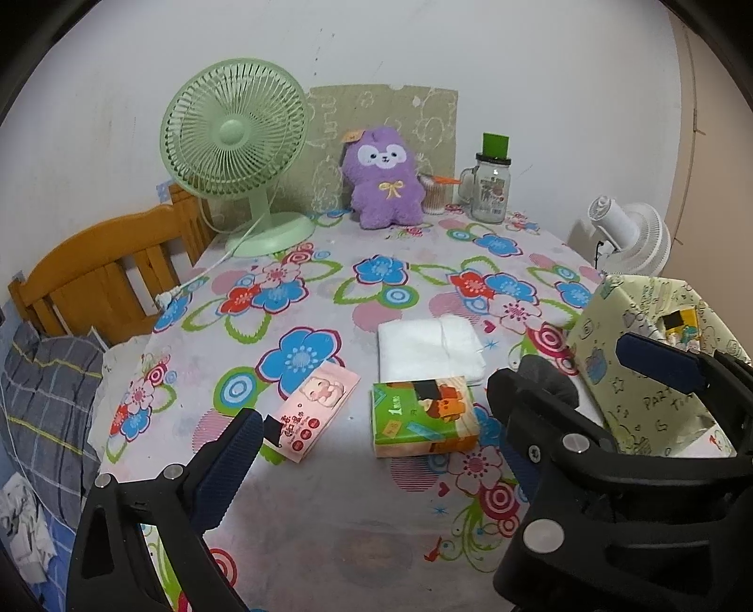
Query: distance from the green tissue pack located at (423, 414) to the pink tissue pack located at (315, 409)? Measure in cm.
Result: ~8 centimeters
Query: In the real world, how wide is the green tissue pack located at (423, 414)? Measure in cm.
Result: ~7 centimeters
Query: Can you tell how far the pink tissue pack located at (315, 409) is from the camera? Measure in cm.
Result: ~21 centimeters
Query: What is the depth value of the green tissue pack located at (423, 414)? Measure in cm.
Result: ~19 centimeters
